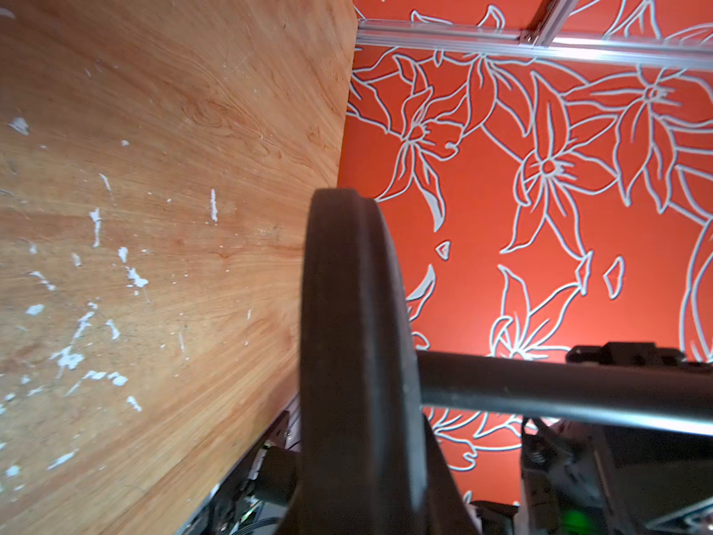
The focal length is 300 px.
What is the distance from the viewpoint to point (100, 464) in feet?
0.715

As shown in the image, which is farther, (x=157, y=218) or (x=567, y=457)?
(x=157, y=218)

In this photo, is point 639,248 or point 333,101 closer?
point 333,101

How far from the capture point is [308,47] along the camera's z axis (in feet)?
1.369

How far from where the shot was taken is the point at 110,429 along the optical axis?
221 mm

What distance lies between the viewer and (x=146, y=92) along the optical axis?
204 millimetres

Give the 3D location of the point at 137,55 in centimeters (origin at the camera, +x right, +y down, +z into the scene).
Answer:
(-13.7, -12.4, 19.3)

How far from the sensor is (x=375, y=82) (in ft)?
2.306

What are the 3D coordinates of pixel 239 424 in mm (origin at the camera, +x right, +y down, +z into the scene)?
(-146, 185, 396)

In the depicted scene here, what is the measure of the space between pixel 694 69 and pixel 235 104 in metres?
0.889

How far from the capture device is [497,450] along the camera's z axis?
0.692 m

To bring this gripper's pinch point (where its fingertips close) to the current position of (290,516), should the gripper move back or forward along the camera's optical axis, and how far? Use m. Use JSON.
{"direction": "back", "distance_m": 0.032}

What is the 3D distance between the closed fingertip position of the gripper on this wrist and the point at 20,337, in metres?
0.188

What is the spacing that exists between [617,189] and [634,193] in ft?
0.110

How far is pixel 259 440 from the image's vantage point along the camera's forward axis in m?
0.466

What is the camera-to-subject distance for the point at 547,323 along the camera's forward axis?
649 millimetres

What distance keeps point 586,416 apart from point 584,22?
772 mm

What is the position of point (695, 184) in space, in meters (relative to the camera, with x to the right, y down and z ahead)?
(0.708, -0.161, 0.574)

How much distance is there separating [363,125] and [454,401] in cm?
71.6

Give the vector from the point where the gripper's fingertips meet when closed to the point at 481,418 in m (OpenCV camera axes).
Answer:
(0.289, 0.283, 0.600)

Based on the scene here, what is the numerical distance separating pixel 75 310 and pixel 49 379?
0.036 m

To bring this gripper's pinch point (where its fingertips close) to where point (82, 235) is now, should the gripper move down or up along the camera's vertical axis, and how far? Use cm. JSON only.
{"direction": "up", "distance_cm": 6.5}

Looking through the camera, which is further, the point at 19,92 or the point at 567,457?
the point at 567,457

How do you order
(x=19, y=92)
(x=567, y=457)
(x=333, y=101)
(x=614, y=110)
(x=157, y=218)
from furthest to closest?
(x=614, y=110)
(x=333, y=101)
(x=157, y=218)
(x=567, y=457)
(x=19, y=92)

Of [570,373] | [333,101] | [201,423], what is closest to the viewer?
[570,373]

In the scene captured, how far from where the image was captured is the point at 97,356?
0.665ft

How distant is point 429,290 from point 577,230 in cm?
34.3
